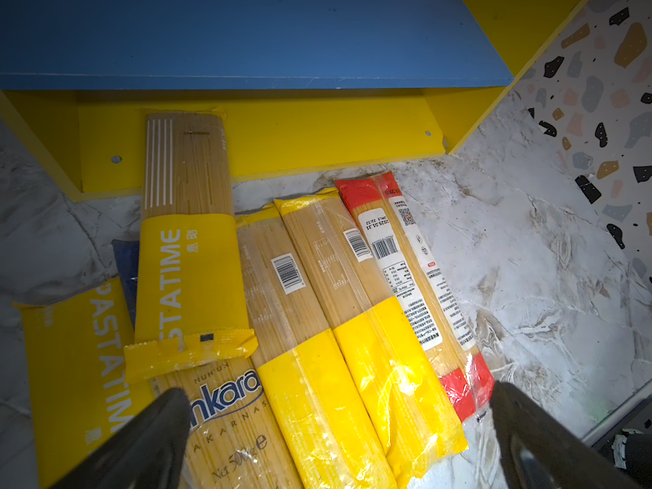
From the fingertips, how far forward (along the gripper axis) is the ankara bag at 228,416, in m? 0.100
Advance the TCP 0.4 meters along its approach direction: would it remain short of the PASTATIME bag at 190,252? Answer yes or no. no
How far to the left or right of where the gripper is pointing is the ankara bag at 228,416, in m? left 0.091
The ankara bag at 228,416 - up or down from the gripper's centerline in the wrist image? down
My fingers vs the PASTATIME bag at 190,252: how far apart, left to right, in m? left 0.131
